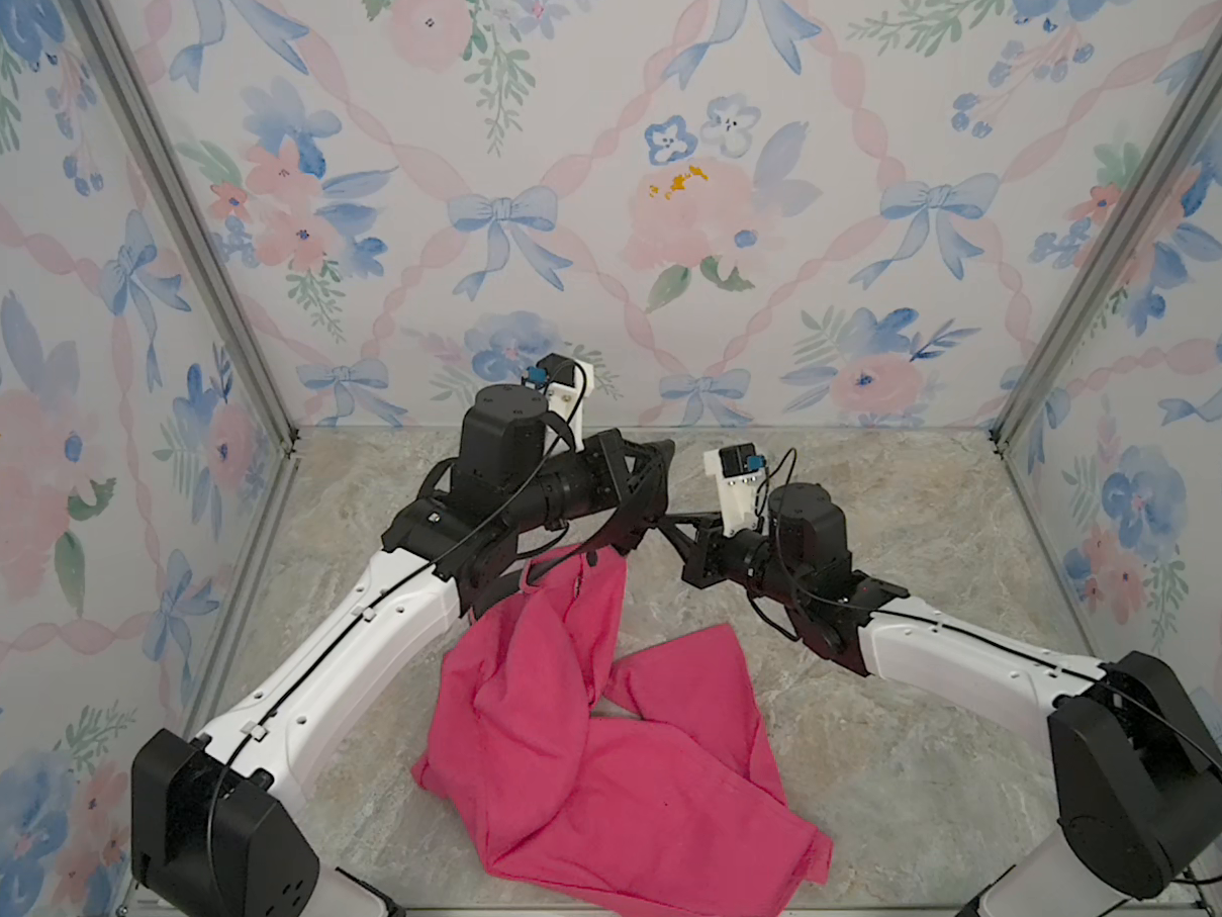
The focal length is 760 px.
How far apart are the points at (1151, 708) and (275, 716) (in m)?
0.538
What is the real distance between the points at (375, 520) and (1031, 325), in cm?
101.0
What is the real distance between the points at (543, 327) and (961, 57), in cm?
60.7
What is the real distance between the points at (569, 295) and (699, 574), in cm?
49.9
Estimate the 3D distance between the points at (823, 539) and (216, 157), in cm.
84.7
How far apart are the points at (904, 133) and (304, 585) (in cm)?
96.6
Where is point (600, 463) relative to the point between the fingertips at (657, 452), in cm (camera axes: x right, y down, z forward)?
-5.6, 1.6, -9.0
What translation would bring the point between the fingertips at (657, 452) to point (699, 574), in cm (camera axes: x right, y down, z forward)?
4.6, 12.3, 3.2
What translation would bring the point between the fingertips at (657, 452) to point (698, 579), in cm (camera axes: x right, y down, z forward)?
4.5, 12.8, 3.1
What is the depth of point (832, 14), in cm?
81.2
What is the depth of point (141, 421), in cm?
89.4
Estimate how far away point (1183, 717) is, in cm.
48.1
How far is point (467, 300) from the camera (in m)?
1.080
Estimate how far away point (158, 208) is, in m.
0.928
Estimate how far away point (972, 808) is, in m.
0.862
